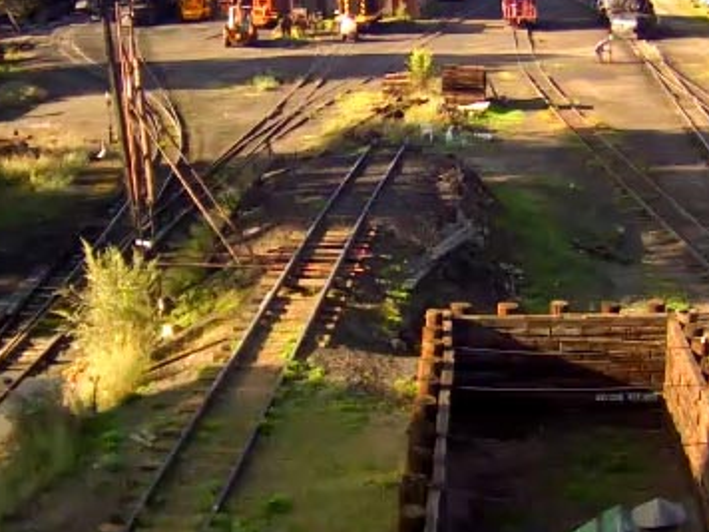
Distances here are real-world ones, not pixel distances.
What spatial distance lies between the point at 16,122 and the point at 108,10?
16113 millimetres

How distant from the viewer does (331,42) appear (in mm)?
47132

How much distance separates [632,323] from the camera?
41.6 ft

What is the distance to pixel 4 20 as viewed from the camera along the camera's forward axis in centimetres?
5787

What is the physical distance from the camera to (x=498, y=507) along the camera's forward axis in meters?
11.0

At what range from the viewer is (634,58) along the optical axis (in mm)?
41379

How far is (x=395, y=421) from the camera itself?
1272 cm

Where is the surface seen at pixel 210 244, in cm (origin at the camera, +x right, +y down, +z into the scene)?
(-213, -32, 1952)

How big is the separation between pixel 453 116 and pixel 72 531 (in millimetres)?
19862

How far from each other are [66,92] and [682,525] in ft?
112

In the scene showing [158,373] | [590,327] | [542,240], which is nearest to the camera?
[590,327]

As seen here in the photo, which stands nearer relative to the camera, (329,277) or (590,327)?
(590,327)

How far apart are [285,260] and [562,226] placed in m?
5.35

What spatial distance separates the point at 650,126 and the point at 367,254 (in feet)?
44.7

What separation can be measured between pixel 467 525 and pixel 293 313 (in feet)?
18.2

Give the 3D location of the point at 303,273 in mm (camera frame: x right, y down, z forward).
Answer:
(-665, 105, 17283)

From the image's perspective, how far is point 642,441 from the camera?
1231 centimetres

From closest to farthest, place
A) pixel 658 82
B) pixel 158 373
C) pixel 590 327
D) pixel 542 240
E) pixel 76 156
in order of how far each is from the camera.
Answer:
pixel 590 327 → pixel 158 373 → pixel 542 240 → pixel 76 156 → pixel 658 82

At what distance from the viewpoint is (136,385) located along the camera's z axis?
14518mm

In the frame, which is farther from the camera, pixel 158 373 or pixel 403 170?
pixel 403 170

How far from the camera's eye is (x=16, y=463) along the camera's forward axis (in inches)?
480

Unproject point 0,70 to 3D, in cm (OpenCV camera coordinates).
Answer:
(-1106, -611, 4175)

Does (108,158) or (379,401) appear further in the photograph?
(108,158)
